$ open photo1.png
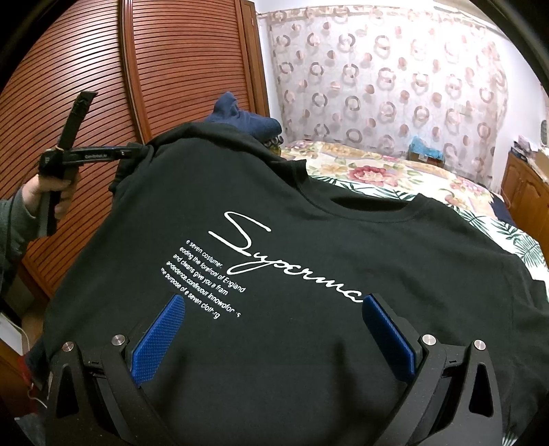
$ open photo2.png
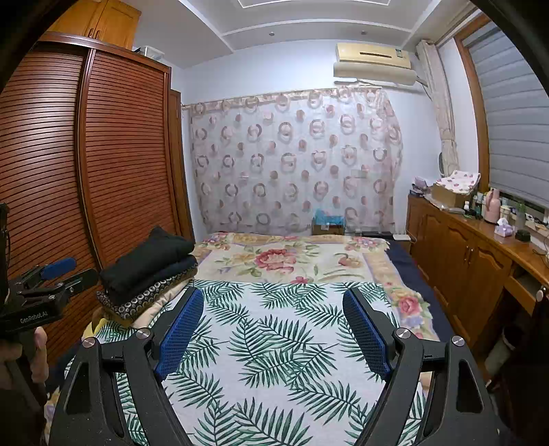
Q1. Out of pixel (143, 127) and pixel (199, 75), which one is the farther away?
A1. It's pixel (199, 75).

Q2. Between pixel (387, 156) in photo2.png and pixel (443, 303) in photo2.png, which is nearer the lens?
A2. Pixel (443, 303) in photo2.png, by the look of it.

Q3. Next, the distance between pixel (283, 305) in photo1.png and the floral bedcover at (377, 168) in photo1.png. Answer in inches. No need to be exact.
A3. About 43 inches, straight-line.

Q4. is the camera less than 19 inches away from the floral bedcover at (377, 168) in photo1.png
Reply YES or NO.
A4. NO

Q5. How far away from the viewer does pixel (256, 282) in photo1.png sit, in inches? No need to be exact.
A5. Maybe 7 inches.

